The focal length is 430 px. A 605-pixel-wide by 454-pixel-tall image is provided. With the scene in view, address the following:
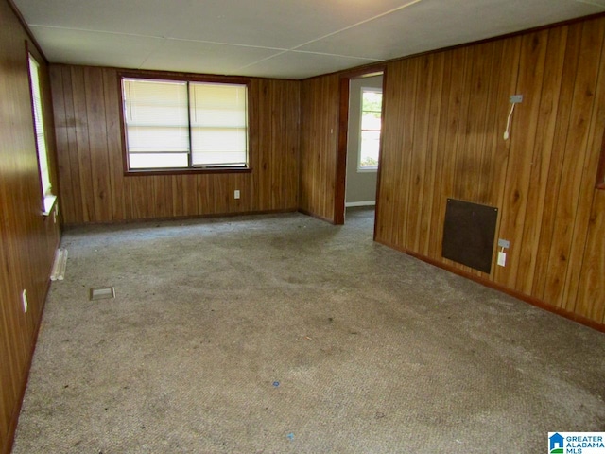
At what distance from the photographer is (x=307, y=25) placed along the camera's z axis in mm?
3316

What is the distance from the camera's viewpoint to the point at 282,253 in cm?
479

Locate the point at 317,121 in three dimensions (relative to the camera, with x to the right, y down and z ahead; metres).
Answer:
(0.22, -1.62, 6.56)

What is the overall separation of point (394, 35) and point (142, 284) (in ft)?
10.0

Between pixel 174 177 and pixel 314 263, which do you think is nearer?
pixel 314 263

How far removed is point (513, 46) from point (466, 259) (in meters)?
1.89

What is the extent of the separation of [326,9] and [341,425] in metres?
2.56

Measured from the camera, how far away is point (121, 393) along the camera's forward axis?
2242mm

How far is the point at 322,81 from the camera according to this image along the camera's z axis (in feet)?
20.7

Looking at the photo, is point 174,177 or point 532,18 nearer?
point 532,18

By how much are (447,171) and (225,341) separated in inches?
108

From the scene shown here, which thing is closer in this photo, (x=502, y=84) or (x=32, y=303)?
(x=32, y=303)

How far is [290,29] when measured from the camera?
3.48 metres

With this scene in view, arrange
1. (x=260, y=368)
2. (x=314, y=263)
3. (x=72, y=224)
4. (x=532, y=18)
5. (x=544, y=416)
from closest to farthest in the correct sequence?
(x=544, y=416)
(x=260, y=368)
(x=532, y=18)
(x=314, y=263)
(x=72, y=224)

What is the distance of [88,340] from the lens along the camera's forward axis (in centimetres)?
280

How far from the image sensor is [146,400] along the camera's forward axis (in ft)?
7.21

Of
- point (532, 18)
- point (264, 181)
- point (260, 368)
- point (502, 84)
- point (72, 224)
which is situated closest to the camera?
point (260, 368)

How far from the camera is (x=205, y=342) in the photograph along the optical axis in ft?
9.21

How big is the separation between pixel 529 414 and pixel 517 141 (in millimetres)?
2250

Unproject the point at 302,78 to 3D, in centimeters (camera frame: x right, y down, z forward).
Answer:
(1, -234, 675)

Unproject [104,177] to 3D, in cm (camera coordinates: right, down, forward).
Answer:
(-276, -69, 595)

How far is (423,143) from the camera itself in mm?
4523

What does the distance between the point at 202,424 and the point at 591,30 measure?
350 centimetres
